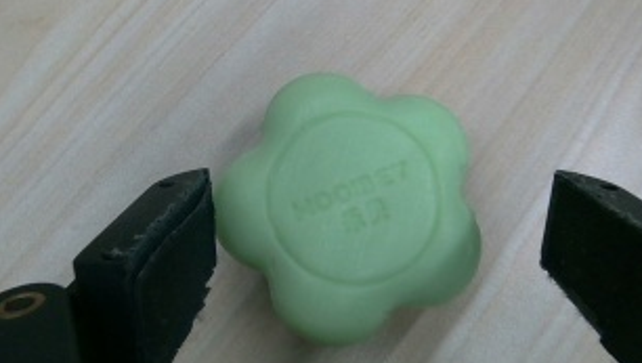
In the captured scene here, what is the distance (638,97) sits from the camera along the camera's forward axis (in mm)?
142

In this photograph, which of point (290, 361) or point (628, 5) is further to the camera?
point (628, 5)

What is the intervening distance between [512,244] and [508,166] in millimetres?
24

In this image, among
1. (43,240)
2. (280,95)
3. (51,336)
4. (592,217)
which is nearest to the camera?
(51,336)

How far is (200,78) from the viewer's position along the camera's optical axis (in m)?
0.141

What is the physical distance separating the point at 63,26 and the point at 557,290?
171 mm

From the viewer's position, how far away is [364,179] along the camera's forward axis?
0.327ft

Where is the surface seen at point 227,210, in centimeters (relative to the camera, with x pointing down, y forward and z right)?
(0.6, 10.2, -2.1)

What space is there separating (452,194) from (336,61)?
63mm

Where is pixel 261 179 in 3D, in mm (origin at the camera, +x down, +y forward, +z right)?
(-1, 101, -13)

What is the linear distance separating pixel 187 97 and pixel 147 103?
0.48 inches

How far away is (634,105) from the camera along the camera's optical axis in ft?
0.463

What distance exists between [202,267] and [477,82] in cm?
10.2

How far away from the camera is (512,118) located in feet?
0.459

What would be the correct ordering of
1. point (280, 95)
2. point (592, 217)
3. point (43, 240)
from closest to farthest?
point (592, 217) → point (280, 95) → point (43, 240)

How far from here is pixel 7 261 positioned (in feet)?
0.429

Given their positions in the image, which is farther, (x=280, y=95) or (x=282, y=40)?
(x=282, y=40)

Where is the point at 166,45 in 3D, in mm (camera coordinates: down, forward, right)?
(-43, 143, -48)

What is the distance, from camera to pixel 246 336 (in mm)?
128

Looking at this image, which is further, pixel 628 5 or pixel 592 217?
pixel 628 5

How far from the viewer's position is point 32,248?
131 mm

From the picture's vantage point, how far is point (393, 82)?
0.464 feet

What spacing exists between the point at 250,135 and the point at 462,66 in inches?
2.78
